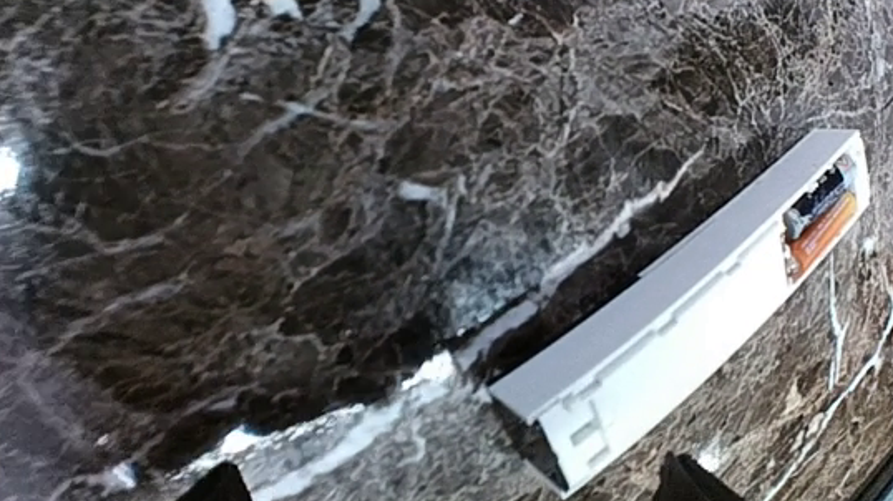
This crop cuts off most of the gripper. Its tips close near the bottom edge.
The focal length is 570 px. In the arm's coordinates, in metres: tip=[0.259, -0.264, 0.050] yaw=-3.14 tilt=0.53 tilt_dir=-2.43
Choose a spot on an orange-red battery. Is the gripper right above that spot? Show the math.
Orange-red battery: at (819, 236)
Spot straight below the gripper: (393, 414)
Offset right in the picture: about 0.128 m
Offset up in the picture: about 0.034 m
Picture right, in the arm's axes = (cos(yaw), sin(yaw)) = (cos(-3.14), sin(-3.14)) = (-1.000, -0.002)
Picture up, in the arm's axes = (-sin(yaw), cos(yaw)) = (0.002, -1.000)
Move = offset right * picture right + offset up * picture up = 0.128 * (-1.000, -0.002) + 0.034 * (0.002, -1.000) = (-0.128, -0.034) m
Goal = tip + move = (0.259, -0.264) + (-0.128, -0.034) = (0.131, -0.298) m
Distance to move = sqrt((-0.128)^2 + (-0.034)^2) = 0.132 m
Lined up (within 0.02 m)? 0.132 >= 0.02, so no
